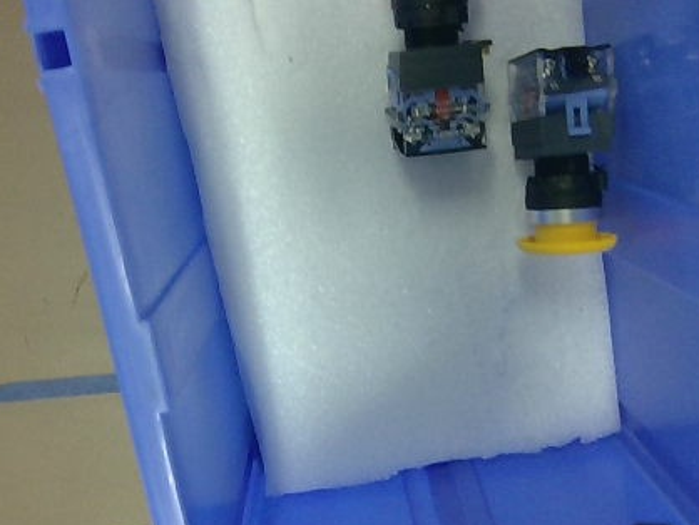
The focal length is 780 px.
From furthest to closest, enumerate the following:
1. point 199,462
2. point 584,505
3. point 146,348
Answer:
point 584,505
point 199,462
point 146,348

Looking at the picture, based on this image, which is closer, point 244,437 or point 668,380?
point 668,380

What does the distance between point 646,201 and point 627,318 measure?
0.192ft

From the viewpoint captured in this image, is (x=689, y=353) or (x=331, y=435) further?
(x=331, y=435)

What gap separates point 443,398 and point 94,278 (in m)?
0.18

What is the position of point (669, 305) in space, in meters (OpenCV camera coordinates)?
(0.112, 0.015, 0.276)

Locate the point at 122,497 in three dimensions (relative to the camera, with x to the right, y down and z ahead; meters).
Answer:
(-0.114, 0.118, 0.385)

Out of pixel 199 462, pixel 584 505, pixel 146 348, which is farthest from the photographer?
pixel 584 505

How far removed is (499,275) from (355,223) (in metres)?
0.07

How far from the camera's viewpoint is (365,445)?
0.35 metres

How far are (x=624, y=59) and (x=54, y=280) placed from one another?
26.1cm

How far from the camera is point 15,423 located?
0.37 metres

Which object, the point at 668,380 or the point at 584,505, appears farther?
the point at 584,505

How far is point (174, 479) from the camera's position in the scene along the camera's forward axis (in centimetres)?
23.8

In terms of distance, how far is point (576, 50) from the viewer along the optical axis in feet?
0.94

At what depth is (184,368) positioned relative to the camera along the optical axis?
26.0cm

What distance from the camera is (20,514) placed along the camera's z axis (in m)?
0.39

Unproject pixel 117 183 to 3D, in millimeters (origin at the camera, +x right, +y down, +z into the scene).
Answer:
(-69, -24, 230)

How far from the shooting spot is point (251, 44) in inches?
12.24

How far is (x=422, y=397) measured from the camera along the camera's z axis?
0.34 metres

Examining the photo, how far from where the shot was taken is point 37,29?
20.6 cm

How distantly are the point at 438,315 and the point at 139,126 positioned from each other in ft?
0.49

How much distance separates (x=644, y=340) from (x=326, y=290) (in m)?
0.13
